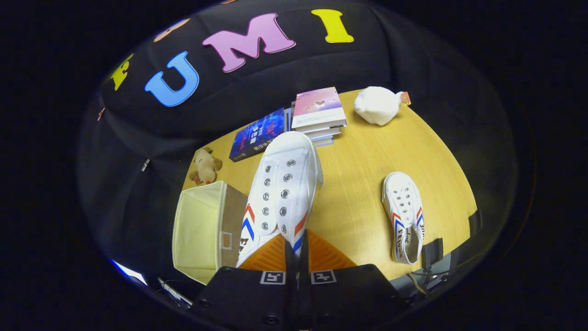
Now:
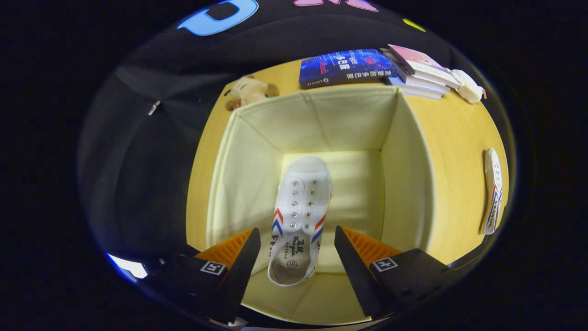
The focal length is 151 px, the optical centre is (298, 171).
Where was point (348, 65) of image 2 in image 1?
[255, 138]
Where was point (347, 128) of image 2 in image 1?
hidden
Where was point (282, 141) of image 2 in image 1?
[209, 204]
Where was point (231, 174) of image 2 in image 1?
[182, 220]
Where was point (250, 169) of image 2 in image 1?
[191, 218]
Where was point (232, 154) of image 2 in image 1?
[181, 212]
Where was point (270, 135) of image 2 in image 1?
[201, 201]
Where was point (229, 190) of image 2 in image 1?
[181, 226]
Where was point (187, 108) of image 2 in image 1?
[171, 167]
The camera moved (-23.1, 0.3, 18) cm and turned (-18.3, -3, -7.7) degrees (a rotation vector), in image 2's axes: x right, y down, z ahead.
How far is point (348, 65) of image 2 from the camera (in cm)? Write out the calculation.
Match in image 1: (255, 138)
Lens distortion: too large to triangulate
Depth ≈ 27.8 cm
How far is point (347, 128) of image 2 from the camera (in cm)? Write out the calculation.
Match in image 1: hidden, so can't triangulate
Depth ≈ 18.8 cm
